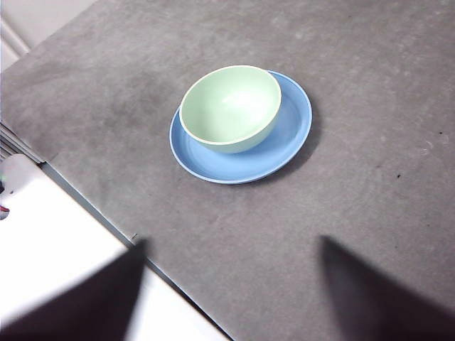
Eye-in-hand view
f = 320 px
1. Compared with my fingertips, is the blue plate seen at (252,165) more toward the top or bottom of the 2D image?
The blue plate seen at (252,165) is closer to the top edge than the fingertips.
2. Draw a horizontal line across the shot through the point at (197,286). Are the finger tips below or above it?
In the shot, the finger tips are above the point at (197,286).
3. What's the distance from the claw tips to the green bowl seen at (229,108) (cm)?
36.4 centimetres away.
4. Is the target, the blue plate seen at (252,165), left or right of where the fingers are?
I'd say right.
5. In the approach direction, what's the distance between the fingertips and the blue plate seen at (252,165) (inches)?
The blue plate seen at (252,165): 11.3 inches.
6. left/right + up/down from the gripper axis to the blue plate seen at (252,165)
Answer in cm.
Move 2.4 centimetres to the right and 7.4 centimetres down.
